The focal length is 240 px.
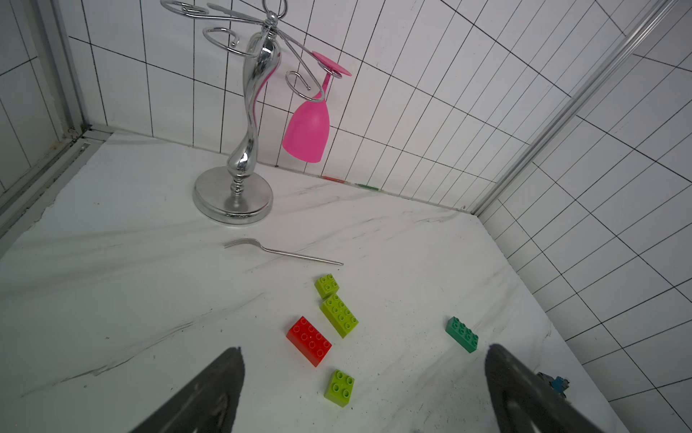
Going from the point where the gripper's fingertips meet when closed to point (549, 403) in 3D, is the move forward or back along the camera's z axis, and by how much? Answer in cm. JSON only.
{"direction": "back", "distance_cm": 3.0}

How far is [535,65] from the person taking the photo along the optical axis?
631 millimetres

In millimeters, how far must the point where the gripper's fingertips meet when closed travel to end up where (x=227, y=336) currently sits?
315

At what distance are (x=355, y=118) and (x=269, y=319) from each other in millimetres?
486

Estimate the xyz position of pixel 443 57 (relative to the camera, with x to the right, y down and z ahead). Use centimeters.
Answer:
(20.1, -35.4, 57.2)

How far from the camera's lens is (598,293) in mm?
659

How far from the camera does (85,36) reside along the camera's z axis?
42.3 centimetres

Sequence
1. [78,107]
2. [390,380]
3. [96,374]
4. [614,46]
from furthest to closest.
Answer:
[614,46] > [78,107] > [390,380] > [96,374]

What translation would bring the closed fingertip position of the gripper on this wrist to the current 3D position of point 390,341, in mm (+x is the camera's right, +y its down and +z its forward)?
(58, 158, 344)

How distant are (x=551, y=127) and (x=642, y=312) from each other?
0.53 metres

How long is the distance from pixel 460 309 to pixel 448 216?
0.36 meters

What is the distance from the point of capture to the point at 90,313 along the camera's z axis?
0.29m

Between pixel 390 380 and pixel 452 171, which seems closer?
pixel 390 380

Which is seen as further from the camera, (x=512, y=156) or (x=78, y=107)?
(x=512, y=156)

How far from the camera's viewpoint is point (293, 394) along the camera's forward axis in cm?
32.4

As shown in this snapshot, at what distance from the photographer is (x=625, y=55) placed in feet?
2.12

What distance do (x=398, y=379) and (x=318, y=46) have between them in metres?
0.62

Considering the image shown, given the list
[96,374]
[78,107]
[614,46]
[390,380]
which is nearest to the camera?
[96,374]

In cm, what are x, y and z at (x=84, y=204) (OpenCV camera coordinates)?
(-41.0, -1.9, 36.3)

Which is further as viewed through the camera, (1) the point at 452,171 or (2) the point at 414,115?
(1) the point at 452,171

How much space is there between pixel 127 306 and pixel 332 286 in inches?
11.03

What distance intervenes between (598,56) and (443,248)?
63.0cm

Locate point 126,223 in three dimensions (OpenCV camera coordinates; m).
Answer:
(-0.356, 0.007, 0.372)

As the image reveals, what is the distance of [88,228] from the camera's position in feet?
1.13

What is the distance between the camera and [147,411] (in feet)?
0.84

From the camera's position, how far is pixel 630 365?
0.59 m

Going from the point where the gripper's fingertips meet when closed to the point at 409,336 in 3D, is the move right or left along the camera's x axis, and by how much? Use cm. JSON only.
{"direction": "right", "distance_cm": 9.9}
